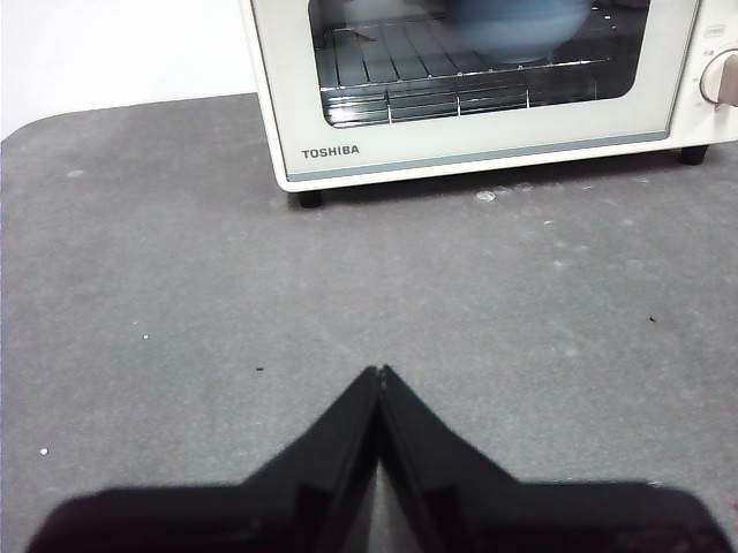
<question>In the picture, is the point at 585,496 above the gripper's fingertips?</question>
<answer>no</answer>
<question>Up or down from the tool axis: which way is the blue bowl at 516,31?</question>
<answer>up</answer>
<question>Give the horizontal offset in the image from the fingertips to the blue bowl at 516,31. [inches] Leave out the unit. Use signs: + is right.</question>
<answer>+3.7</answer>
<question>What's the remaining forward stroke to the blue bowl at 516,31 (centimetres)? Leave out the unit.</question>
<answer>29.2</answer>
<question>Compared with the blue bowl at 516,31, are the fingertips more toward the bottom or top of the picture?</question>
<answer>bottom</answer>
